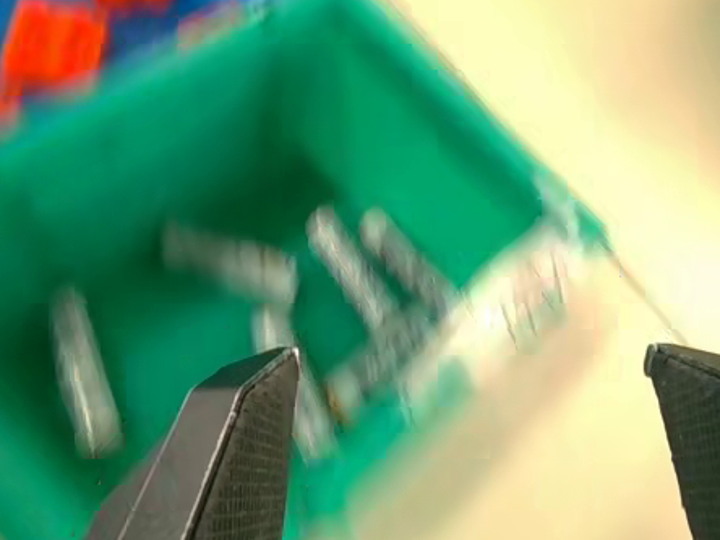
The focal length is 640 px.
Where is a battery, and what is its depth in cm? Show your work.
Pixel: (78, 360)
Edge pixels: (58, 293), (104, 452)
Size in the image = √((104 - 58)² + (452 - 293)²) = 166 px
True size ≈ 5.6 cm
Distance from the camera = focal length × true size / size in the image = 640 × 5.6 / 166 = 21.6 cm
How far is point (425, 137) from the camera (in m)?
0.220
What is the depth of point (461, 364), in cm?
19.0
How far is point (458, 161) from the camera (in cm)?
21.6
